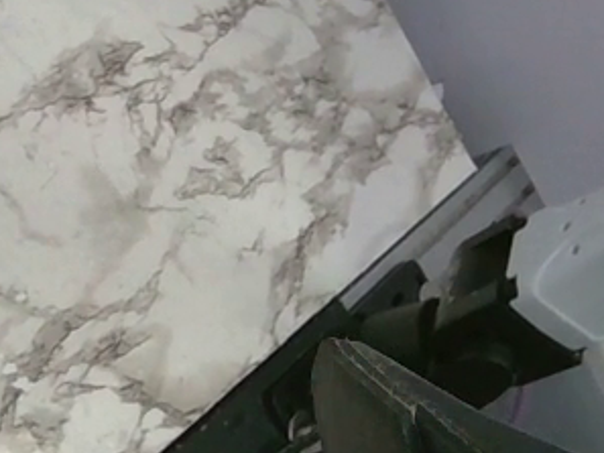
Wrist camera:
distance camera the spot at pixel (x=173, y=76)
56.5cm
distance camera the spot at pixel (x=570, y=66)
78.7cm
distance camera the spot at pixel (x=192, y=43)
58.8cm
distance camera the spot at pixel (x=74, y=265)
46.3cm
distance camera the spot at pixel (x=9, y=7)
48.1cm
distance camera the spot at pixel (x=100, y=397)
45.2cm
